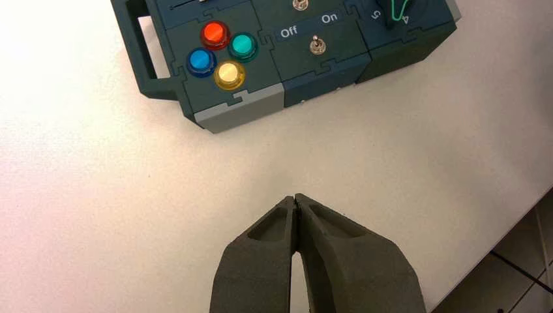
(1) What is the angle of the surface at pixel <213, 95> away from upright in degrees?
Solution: 89°
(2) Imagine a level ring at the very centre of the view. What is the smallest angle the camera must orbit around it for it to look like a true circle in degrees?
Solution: 5°
